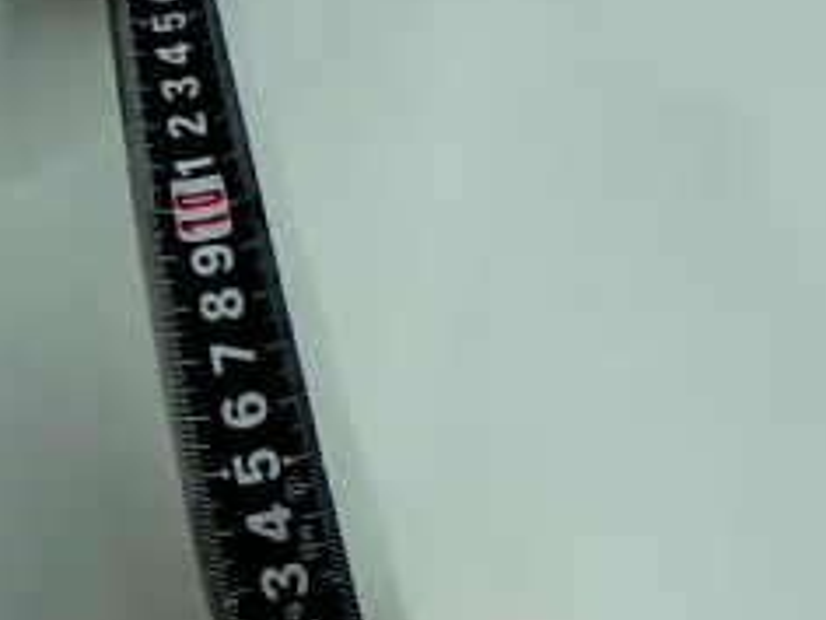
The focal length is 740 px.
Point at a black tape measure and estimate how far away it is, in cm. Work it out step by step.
Location: (257, 485)
Endpoints: (162, 360), (291, 329)
Size in the image = √((291 − 162)² + (360 − 329)²) = 133 px
Real size ≈ 2.3 cm
Depth = focal length × real size ÷ size in the image = 740 × 2.3 ÷ 133 = 12.8 cm
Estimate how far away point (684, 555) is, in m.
0.130
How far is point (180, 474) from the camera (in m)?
0.134
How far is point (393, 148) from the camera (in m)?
0.153
